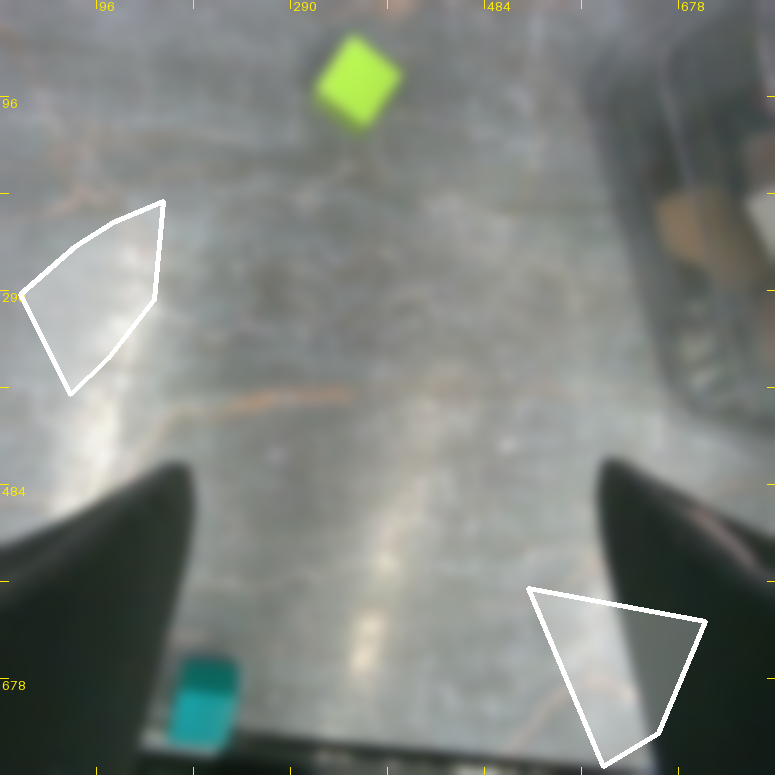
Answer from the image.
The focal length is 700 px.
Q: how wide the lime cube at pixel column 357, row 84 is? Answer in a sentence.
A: Edge to edge, the lime cube at pixel column 357, row 84 spans 2.5cm.
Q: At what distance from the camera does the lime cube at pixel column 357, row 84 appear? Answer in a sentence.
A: The lime cube at pixel column 357, row 84 is at a depth of 26.7cm.
